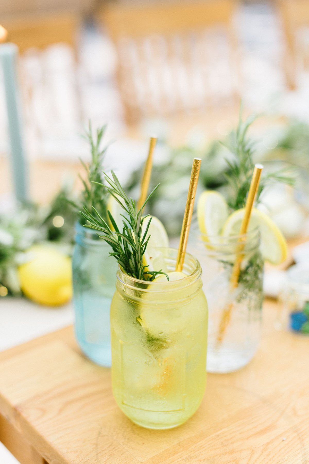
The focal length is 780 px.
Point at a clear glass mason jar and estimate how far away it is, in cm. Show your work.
Pixel: (159, 345)
Endpoints: (155, 428), (165, 249)
Size in pixels = sqrt((165 - 155)^2 + (428 - 249)^2) = 179 px
True size ≈ 14.5 cm
Depth = focal length * true size / size in pixels = 780 * 14.5 / 179 = 63.2 cm
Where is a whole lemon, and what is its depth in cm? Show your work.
Pixel: (46, 276)
Endpoints: (34, 245), (57, 305)
Size in pixels = sqrt((57 - 34)^2 + (305 - 245)^2) = 64 px
True size ≈ 6.9 cm
Depth = focal length * true size / size in pixels = 780 * 6.9 / 64 = 84.1 cm
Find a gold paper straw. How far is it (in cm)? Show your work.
Pixel: (240, 248)
Endpoints: (217, 345), (258, 164)
Size in pixels = sqrt((258 - 217)^2 + (345 - 164)^2) = 186 px
True size ≈ 16.5 cm
Depth = focal length * true size / size in pixels = 780 * 16.5 / 186 = 69.2 cm
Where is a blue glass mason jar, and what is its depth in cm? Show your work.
Pixel: (93, 294)
Endpoints: (90, 229), (97, 364)
Size in pixels = sqrt((97 - 90)^2 + (364 - 229)^2) = 135 px
True size ≈ 12.7 cm
Depth = focal length * true size / size in pixels = 780 * 12.7 / 135 = 73.4 cm
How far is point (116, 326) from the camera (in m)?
0.637
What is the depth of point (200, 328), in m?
0.636
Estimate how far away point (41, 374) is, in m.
0.731
